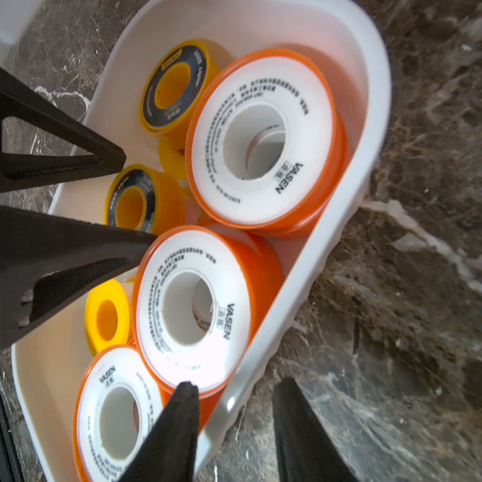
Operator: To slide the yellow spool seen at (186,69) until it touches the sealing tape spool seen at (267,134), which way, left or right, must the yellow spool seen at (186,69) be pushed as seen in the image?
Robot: Right.
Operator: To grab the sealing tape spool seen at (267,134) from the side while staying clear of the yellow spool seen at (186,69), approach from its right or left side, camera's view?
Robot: Right.
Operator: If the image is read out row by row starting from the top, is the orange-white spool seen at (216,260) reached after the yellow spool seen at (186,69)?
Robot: Yes.
